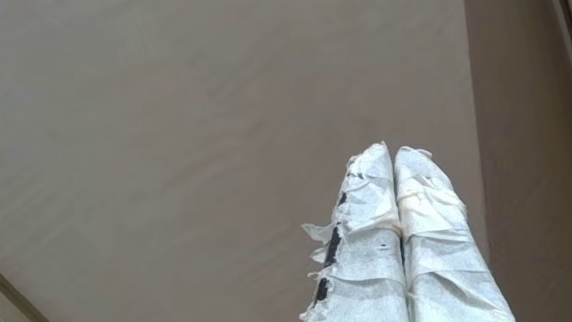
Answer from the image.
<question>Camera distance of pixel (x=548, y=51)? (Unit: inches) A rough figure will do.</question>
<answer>27 in</answer>
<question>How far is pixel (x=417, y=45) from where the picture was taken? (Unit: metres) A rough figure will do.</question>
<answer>0.60 m</answer>
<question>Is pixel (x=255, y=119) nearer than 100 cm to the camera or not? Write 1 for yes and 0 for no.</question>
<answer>1</answer>
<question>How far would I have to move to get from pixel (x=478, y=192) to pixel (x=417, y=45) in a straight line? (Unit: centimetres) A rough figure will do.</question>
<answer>21 cm</answer>
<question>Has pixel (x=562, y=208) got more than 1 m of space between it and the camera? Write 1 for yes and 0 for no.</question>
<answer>0</answer>
